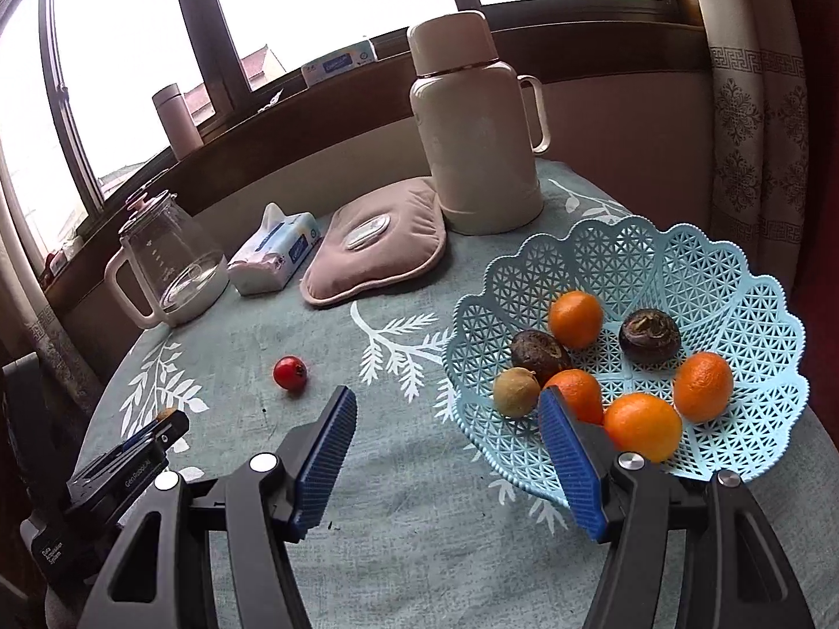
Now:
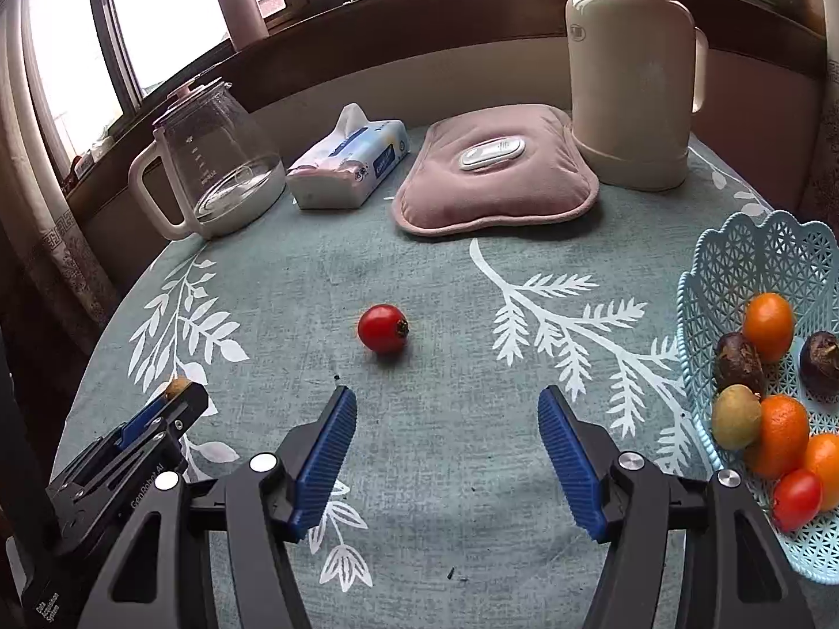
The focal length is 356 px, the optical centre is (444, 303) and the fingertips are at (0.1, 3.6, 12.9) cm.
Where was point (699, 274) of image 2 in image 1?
[491, 293]
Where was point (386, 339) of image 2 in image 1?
[291, 379]
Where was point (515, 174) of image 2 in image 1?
[379, 247]
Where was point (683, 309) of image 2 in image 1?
[464, 322]
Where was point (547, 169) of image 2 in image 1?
[402, 237]
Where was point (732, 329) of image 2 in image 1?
[546, 328]
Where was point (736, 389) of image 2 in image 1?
[507, 371]
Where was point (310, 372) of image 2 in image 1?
[248, 410]
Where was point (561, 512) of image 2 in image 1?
[399, 477]
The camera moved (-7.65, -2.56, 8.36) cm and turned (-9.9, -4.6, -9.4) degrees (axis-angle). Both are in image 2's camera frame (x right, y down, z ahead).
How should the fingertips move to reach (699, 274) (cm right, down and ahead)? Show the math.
Same point in image 1: (491, 293)
Lens distortion: too large to triangulate
Depth ≈ 14.7 cm
Right of the camera ≈ 13.0 cm
Down from the camera ≈ -1.5 cm
From the fingertips = (right, down, depth) - fingertips = (13.0, -1.5, 14.7) - (0.1, 3.6, 12.9) = (12.9, -5.1, 1.8) cm
Is that point where the fingertips would close? no
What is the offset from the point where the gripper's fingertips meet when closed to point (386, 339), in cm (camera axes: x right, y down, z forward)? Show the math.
Same point in image 1: (291, 379)
Lens distortion: too large to triangulate
Depth ≈ 20.2 cm
Right of the camera = (x - centre x) × depth / focal length = (386 - 444) × 20.2 / 356 = -3.3 cm
Down from the camera = (y - centre y) × depth / focal length = (339 - 303) × 20.2 / 356 = 2.0 cm
From the fingertips = (right, down, depth) - fingertips = (-3.3, 2.0, 20.2) - (0.1, 3.6, 12.9) = (-3.4, -1.6, 7.3) cm
Is that point where the fingertips would close? no
